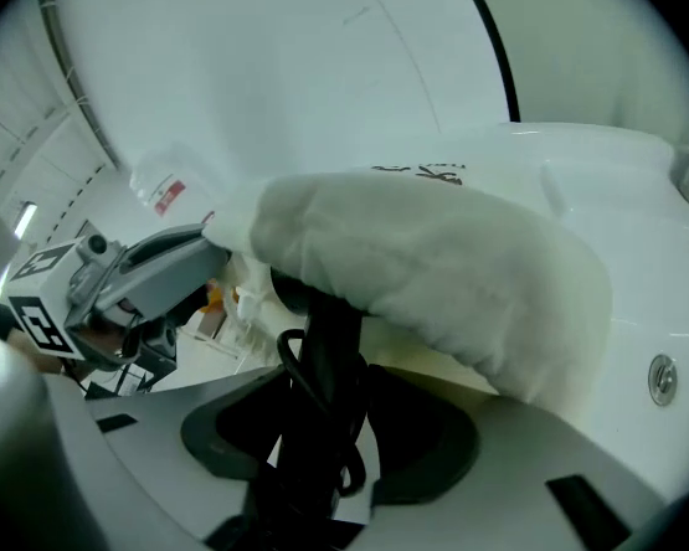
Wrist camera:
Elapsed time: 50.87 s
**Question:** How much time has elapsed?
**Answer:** The elapsed time is 50.87 seconds.

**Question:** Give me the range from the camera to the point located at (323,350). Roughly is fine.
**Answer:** 0.09 metres.

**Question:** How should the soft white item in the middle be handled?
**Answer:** Grip it gently without tearing it.

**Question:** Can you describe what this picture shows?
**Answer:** A wide-angle view from a gripper shows a soft white padded item in front of a glossy white basin-like surface, with another grey device bearing black-and-white square markers on the left.

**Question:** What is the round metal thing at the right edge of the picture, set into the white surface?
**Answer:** It looks like a small metal drain or overflow fitting.

